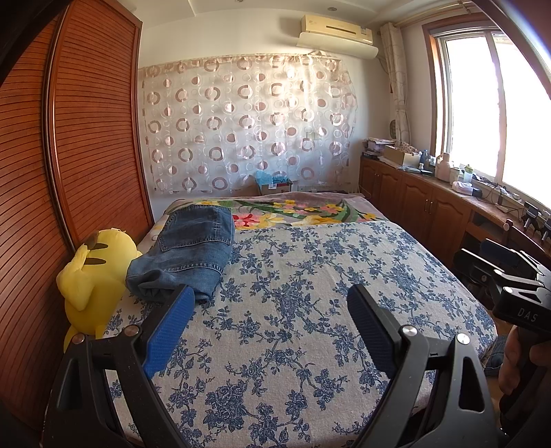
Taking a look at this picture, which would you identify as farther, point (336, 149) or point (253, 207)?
point (336, 149)

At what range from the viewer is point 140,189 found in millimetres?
1092

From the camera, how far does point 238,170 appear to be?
2.034 m

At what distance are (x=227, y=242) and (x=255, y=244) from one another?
9.7 centimetres

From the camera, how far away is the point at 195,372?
203 mm

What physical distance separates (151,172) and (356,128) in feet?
7.219

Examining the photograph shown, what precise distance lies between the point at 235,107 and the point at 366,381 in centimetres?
211.6

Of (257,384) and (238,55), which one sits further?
(238,55)

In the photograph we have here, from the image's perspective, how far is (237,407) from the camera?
6.56 inches

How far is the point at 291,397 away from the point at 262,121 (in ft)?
6.850

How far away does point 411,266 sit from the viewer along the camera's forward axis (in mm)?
369

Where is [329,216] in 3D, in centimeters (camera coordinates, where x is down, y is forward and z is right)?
(-9.2, 122.3, 34.8)

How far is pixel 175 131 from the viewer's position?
174.8 cm

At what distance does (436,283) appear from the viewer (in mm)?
314

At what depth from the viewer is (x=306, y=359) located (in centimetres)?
22.2

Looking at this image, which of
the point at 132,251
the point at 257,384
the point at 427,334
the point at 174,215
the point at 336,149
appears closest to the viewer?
the point at 257,384

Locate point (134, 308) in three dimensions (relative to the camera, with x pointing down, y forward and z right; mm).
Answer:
(125, 283, -225)

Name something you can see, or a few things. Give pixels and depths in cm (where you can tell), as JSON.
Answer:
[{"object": "flowered blanket", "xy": [303, 214], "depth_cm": 125.9}, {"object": "yellow plush toy", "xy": [93, 276], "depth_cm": 44.8}, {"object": "bed", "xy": [293, 310], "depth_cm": 29.5}, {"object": "wooden wardrobe", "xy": [69, 155]}]
